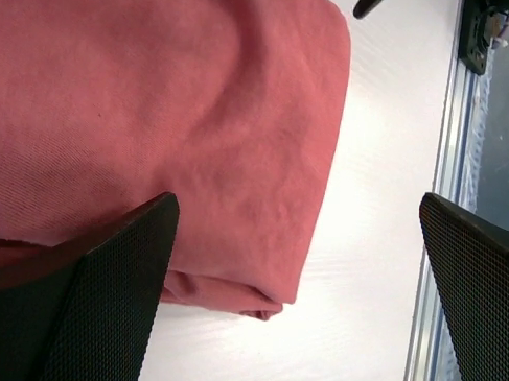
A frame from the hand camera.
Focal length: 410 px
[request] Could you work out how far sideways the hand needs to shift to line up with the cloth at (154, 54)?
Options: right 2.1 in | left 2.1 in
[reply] left 2.1 in
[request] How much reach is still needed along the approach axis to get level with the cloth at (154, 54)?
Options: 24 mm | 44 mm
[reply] 44 mm
